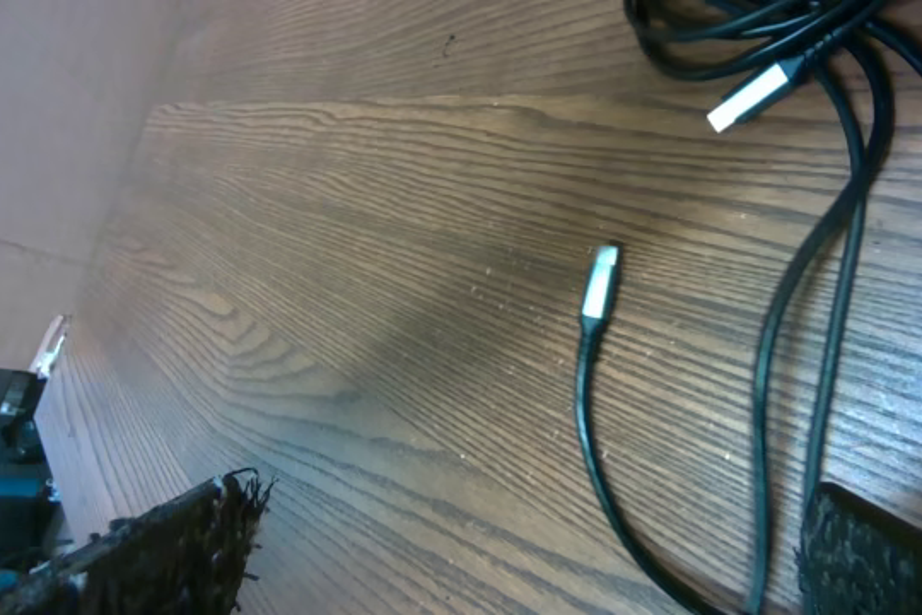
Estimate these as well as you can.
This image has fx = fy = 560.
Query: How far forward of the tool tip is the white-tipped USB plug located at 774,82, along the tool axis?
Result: ~12.5 centimeters
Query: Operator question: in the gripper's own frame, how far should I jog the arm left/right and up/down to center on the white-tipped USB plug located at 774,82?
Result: Right by 7.8 centimeters and up by 6.2 centimeters
